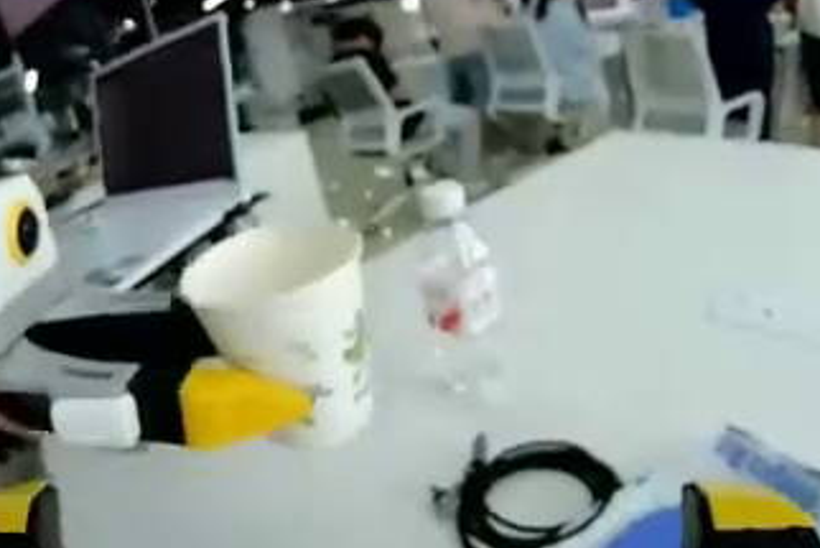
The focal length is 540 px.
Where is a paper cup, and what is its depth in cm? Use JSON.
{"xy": [255, 312], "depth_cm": 18.0}
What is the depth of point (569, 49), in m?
2.611
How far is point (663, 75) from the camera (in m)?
2.081
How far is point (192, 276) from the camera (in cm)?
20.2
